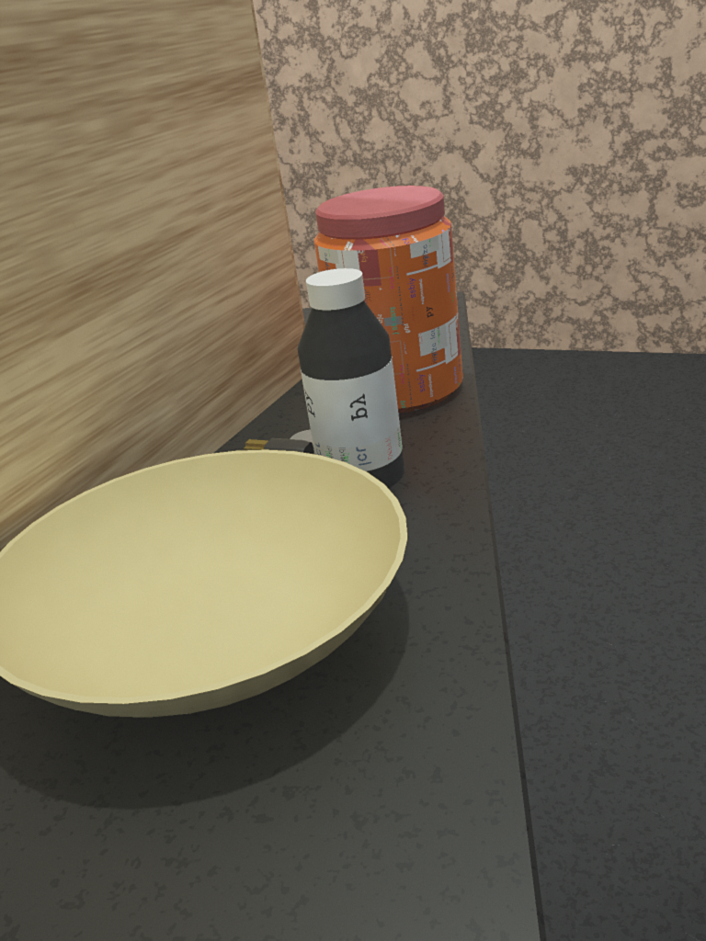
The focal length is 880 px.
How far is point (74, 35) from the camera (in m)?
0.434
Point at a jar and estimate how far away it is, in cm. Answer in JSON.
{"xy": [402, 280], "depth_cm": 54.5}
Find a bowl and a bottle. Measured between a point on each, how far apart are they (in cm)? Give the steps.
Bowl: pixel (195, 582), depth ≈ 43.8 cm
Bottle: pixel (349, 378), depth ≈ 46.8 cm
Difference across the image ≈ 12.9 cm
Depth difference = 46.8 - 43.8 = 3.0 cm
Distance = sqrt(difference across the image^2 + depth difference^2) = sqrt(12.9^2 + 3.0^2) = 13.2 cm
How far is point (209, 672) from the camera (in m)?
0.376
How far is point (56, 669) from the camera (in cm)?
37.4
